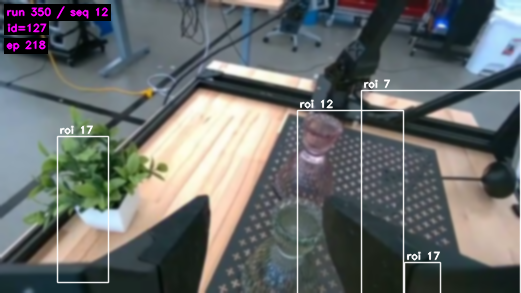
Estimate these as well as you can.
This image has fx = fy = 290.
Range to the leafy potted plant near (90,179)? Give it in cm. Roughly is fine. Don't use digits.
Thirty-four centimetres
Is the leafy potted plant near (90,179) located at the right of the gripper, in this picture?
No
